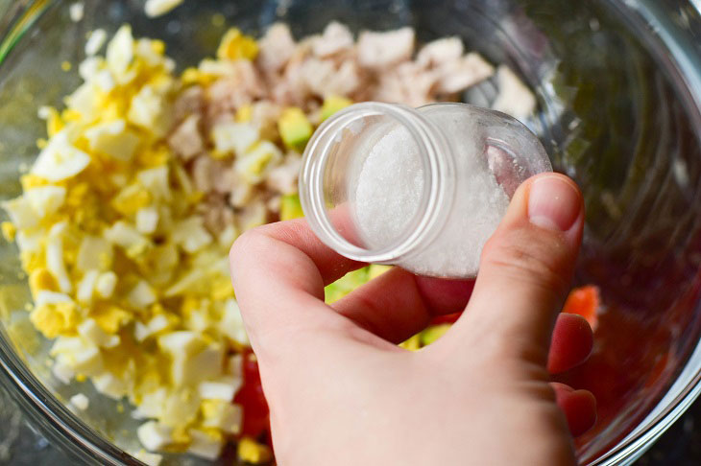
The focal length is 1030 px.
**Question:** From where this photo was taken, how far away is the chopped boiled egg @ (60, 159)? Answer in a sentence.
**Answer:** The range from the camera to the chopped boiled egg @ (60, 159) is 385 mm.

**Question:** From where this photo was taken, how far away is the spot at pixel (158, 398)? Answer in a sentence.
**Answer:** The range from the camera to the spot at pixel (158, 398) is 381 mm.

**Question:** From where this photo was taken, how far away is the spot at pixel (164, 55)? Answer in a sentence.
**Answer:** The range from the camera to the spot at pixel (164, 55) is 427 mm.

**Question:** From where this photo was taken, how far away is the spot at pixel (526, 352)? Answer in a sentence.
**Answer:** The range from the camera to the spot at pixel (526, 352) is 249 mm.

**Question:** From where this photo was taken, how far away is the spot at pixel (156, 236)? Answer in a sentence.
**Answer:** The range from the camera to the spot at pixel (156, 236) is 407 mm.

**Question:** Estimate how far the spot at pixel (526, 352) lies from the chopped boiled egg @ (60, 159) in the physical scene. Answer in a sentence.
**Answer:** The Euclidean distance from the chopped boiled egg @ (60, 159) to the spot at pixel (526, 352) measures 212 mm.

